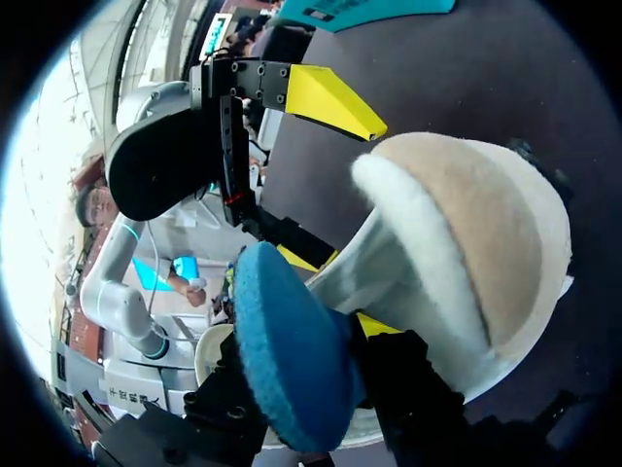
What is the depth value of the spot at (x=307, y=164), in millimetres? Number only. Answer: 384
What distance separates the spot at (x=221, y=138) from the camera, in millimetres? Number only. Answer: 112
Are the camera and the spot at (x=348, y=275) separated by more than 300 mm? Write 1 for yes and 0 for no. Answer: 0
